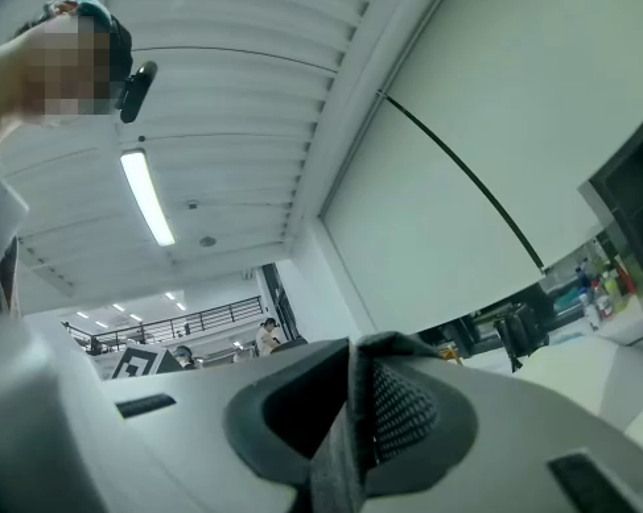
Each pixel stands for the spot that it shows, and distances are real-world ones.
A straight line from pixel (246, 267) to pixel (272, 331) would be 1.21 m long.
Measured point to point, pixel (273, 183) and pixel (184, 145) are 1.07 m apart.
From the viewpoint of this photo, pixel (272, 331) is 3.42 m away.
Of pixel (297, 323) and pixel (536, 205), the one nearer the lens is pixel (536, 205).
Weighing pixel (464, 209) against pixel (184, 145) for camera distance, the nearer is pixel (464, 209).
